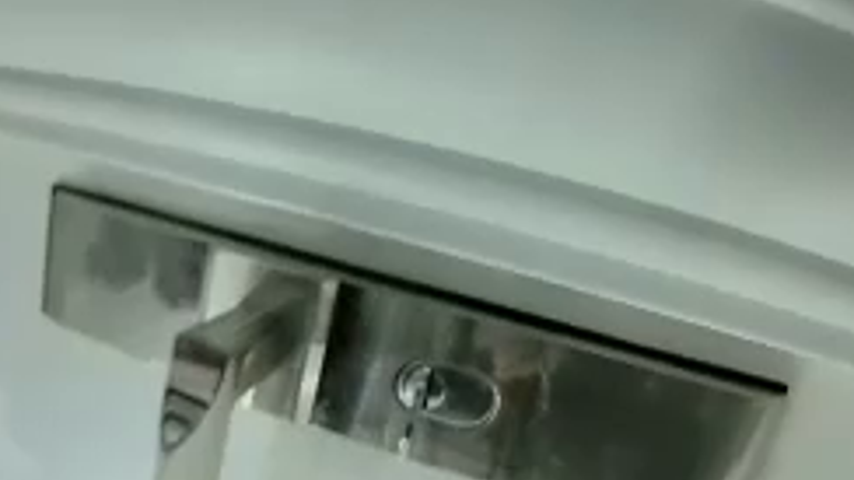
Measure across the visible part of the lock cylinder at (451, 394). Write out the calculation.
Actual size: about 3.6 cm
Endpoints: (397, 394), (498, 394)
Size in pixels = 498 - 397 = 101 px
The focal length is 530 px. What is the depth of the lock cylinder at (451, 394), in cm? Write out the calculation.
Distance = focal length * actual size / size in pixels = 530 * 3.6 / 101 = 18.9 cm
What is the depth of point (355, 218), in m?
0.159
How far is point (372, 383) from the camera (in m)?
0.188
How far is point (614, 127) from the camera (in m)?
0.127
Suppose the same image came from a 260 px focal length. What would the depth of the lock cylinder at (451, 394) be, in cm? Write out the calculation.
Distance = focal length * actual size / size in pixels = 260 * 3.6 / 101 = 9.3 cm
